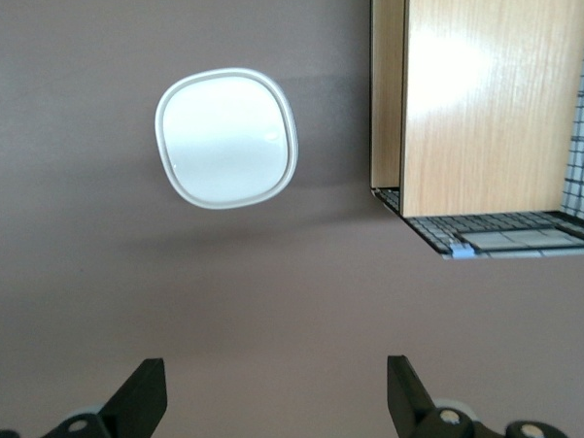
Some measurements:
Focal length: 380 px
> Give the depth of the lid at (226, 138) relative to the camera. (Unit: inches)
14.1 inches
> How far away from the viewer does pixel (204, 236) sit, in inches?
21.0 inches
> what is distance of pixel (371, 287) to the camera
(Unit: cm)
55.5 centimeters
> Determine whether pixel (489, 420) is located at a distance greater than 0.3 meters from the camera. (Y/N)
Y
